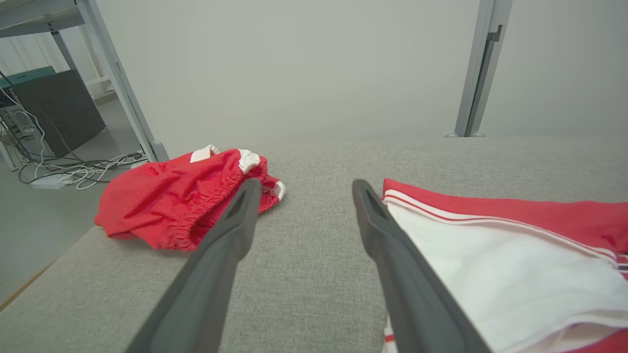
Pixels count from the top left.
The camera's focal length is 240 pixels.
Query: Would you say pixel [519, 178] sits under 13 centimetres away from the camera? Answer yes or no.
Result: No.
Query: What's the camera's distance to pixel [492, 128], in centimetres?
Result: 63.6 centimetres.
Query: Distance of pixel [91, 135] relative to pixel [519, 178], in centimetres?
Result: 224.7 centimetres.
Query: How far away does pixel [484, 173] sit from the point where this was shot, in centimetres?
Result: 28.0 centimetres.
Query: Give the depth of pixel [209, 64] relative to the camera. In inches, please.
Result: 26.3 inches.
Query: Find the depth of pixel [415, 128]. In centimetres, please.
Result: 66.5 centimetres.
